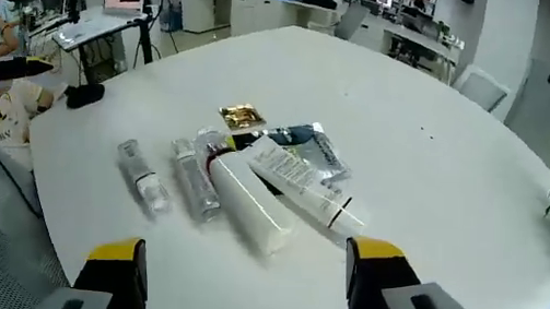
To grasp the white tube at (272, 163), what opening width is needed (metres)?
0.046 metres
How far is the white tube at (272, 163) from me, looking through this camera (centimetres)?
Approximately 29.2 centimetres.
